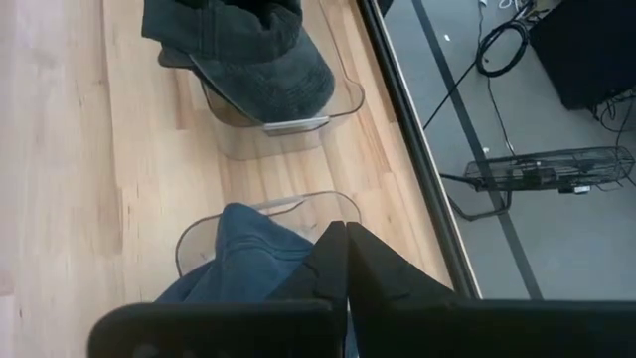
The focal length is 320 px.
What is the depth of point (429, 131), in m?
1.57
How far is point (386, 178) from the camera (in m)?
0.46
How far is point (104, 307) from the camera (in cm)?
31.9
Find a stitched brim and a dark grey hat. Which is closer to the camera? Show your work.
Stitched brim: pixel (279, 89), depth ≈ 33.4 cm
Dark grey hat: pixel (239, 41), depth ≈ 27.9 cm
Comparison: 27.9 < 33.4
Closer: dark grey hat
